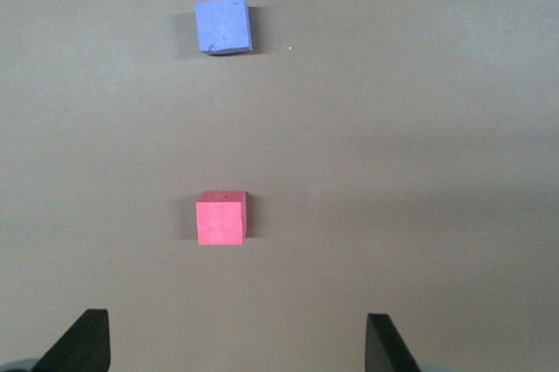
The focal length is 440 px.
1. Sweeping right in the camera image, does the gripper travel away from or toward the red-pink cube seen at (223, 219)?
Away from
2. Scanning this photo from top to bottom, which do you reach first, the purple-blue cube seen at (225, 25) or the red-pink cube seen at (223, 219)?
The purple-blue cube
